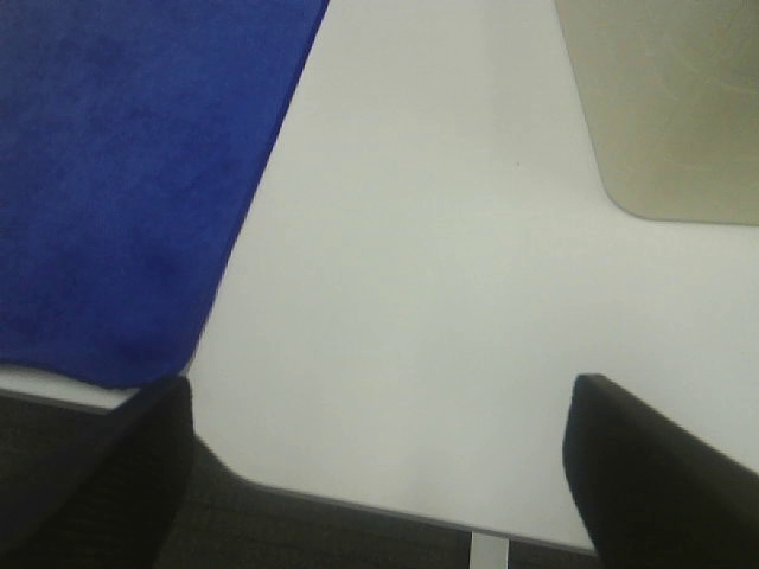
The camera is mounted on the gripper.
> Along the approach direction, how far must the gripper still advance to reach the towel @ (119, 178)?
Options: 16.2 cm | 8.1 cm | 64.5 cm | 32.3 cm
32.3 cm
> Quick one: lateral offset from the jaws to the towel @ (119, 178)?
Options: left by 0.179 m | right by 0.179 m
left by 0.179 m
